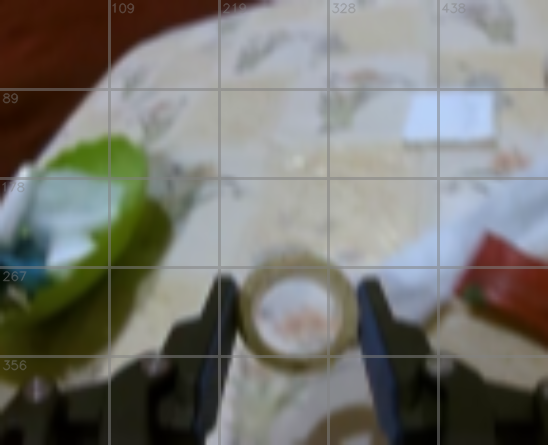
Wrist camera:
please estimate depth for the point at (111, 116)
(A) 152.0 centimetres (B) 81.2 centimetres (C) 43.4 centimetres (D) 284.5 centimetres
(C)
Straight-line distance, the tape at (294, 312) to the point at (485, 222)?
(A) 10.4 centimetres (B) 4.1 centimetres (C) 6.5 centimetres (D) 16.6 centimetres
(A)
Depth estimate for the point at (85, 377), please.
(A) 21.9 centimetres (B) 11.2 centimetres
(A)
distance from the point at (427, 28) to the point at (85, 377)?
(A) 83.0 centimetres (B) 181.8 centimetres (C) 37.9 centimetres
(C)
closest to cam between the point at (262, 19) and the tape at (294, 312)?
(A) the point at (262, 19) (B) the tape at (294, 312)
(B)
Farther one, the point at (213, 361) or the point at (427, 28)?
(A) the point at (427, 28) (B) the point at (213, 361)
(A)
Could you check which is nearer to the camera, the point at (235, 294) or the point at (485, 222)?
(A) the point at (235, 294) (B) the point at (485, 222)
(A)
